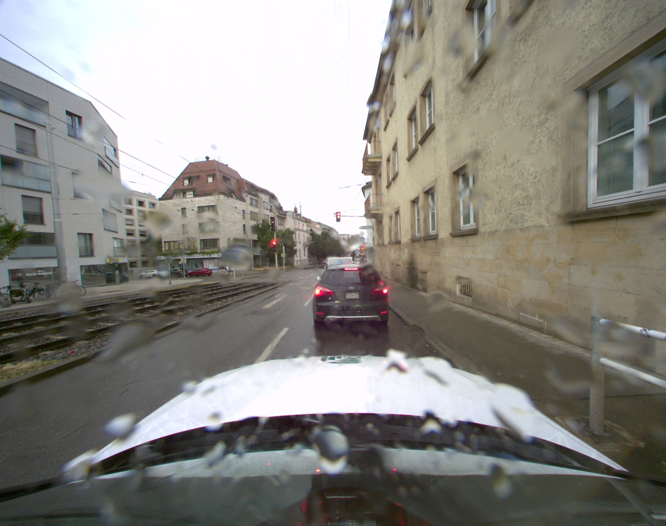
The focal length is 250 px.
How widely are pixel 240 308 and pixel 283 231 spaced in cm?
5821

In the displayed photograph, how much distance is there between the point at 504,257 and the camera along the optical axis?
5.23 meters

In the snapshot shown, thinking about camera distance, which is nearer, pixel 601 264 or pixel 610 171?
pixel 601 264

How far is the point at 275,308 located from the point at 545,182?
7.66 metres

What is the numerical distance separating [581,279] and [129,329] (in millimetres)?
9226

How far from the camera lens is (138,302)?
41.3ft

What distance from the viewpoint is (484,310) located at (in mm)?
6050

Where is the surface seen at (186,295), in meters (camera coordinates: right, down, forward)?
(-8.70, 1.96, 14.38)

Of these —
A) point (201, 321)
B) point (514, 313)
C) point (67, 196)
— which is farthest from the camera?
point (67, 196)

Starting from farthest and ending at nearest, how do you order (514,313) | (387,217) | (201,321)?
1. (387,217)
2. (201,321)
3. (514,313)

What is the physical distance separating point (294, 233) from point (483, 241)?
62.6 meters

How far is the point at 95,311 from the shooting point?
1040 centimetres

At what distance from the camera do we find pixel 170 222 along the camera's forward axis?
49.2m

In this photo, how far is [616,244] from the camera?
10.2 ft

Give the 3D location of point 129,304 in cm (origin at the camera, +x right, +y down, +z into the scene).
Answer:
(-1000, 203, 1197)

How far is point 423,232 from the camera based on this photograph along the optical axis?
10149 millimetres

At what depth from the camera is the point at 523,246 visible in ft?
15.4

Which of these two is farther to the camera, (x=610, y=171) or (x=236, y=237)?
(x=236, y=237)

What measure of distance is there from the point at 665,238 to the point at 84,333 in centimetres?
1110

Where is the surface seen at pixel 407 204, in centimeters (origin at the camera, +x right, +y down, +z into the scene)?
(346, -277, 1230)

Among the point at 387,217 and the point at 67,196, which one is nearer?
the point at 387,217

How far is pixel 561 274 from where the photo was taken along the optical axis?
154 inches

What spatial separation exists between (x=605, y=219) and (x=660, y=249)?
27.1 inches
